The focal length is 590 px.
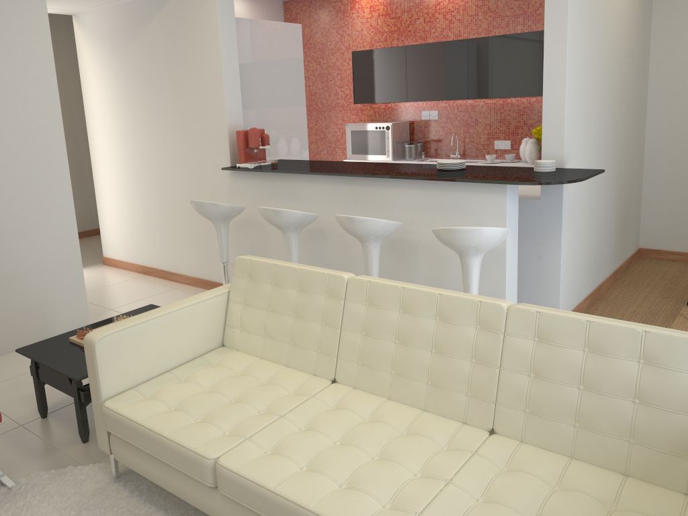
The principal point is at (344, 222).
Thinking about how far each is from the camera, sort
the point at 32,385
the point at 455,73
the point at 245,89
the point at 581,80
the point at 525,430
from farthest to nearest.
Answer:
the point at 455,73
the point at 245,89
the point at 581,80
the point at 32,385
the point at 525,430

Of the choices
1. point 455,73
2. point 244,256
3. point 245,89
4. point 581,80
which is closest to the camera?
point 244,256

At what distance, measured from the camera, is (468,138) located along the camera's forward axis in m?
7.18

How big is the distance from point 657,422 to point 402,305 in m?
1.05

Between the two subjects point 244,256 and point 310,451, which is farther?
point 244,256

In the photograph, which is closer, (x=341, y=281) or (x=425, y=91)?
(x=341, y=281)

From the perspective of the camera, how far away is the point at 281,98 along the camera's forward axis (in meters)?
5.92

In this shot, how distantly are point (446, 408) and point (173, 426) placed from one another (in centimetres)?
113

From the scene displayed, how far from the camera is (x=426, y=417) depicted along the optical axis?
95.4 inches

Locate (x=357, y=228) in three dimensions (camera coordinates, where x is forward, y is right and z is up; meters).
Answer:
(3.79, 0.08, -0.03)

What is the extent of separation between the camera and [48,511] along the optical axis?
263 cm

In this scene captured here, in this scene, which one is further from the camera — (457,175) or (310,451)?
(457,175)

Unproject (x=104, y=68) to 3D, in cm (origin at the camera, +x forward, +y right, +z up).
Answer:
(617, -248, 160)

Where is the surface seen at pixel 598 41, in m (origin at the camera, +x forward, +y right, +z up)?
(4.45, 1.90, 1.36)

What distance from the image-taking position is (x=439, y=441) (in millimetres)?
2279

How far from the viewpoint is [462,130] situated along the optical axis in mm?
7208

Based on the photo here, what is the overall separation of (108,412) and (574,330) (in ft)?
6.55

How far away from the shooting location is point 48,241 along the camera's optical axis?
4594mm

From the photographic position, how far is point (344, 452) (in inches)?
87.5

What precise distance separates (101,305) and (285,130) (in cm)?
242

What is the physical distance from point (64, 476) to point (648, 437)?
2594 millimetres

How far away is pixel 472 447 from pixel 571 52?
2868 mm

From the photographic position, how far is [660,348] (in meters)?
1.98
